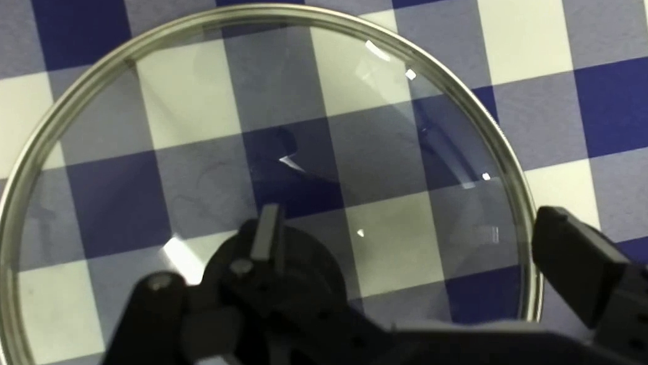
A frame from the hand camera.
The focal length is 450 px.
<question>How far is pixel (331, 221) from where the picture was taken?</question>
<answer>21.4 centimetres</answer>
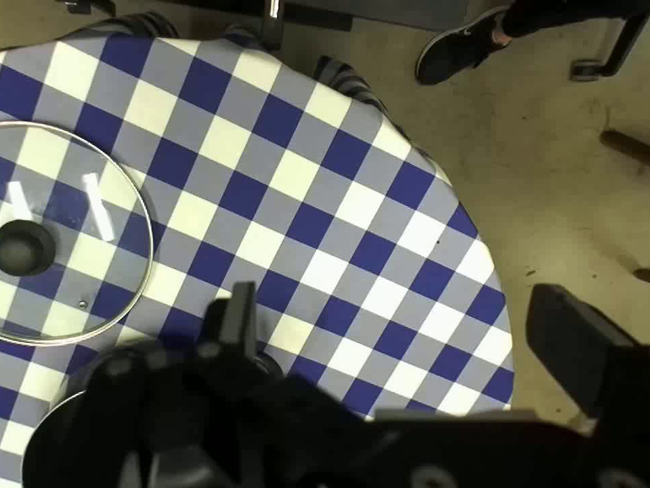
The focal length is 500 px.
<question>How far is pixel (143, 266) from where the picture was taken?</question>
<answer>53.6 centimetres</answer>
